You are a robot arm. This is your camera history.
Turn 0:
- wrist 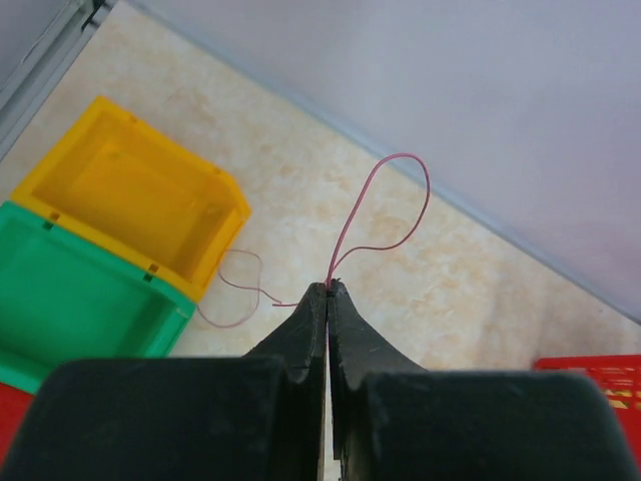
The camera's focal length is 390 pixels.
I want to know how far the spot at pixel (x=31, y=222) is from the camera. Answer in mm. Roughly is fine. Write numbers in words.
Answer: Three hundred seventeen millimetres.
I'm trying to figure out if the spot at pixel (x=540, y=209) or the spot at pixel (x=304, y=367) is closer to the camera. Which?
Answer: The spot at pixel (x=304, y=367).
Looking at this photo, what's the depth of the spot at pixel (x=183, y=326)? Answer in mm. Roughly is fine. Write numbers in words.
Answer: Three hundred ninety-six millimetres.
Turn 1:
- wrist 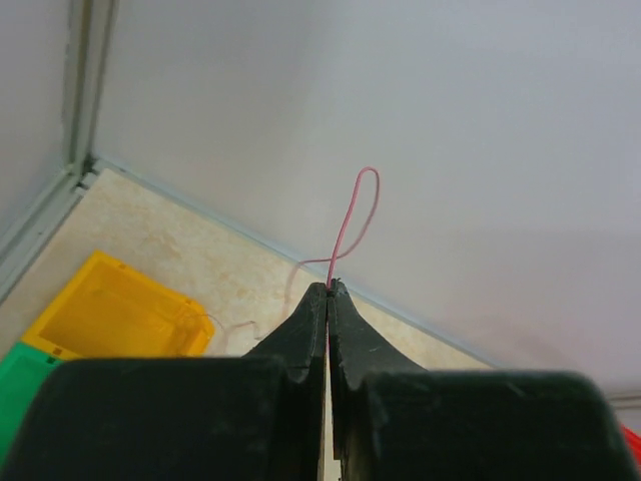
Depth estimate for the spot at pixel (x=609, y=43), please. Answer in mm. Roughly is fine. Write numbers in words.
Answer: Three hundred thirty-one millimetres.
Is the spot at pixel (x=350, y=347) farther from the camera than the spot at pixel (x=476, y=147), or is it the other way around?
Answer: The spot at pixel (x=476, y=147).
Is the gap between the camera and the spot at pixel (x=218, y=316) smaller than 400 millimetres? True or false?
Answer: False.
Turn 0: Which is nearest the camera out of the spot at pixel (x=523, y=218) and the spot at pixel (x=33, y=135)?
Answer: The spot at pixel (x=33, y=135).
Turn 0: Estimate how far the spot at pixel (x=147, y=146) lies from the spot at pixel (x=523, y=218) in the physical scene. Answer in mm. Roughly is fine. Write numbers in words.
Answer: Five hundred sixty millimetres.
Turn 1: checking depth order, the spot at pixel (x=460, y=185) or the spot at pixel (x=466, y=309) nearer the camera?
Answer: The spot at pixel (x=460, y=185).
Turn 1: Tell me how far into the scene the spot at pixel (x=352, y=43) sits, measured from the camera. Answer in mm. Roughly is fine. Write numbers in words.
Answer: Three hundred seventy-nine millimetres.
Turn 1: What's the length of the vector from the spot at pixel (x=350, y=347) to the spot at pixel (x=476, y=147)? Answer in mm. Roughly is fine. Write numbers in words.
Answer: Four hundred eighteen millimetres.
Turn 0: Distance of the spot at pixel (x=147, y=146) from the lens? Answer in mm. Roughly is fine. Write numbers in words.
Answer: Three hundred ninety-one millimetres.
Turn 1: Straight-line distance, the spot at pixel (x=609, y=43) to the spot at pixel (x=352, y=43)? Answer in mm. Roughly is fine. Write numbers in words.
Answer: Two hundred twenty-four millimetres.
